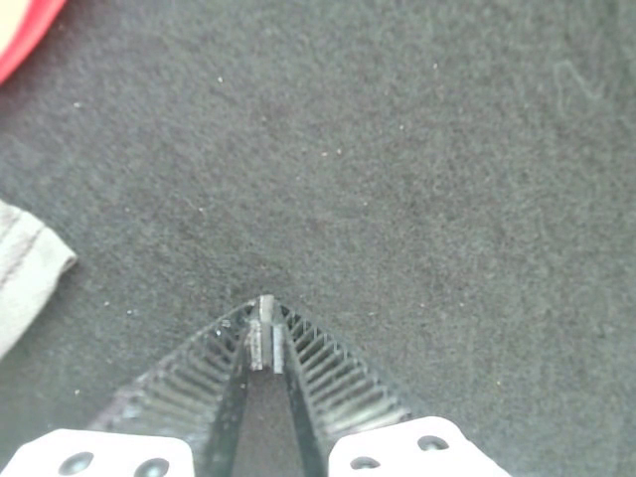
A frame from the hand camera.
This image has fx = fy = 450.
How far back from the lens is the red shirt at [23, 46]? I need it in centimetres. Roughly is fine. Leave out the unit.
15
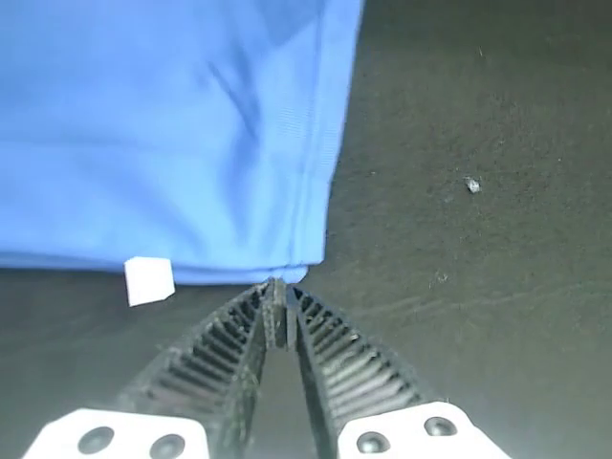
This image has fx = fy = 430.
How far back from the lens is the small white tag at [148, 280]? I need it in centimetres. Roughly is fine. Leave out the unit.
19
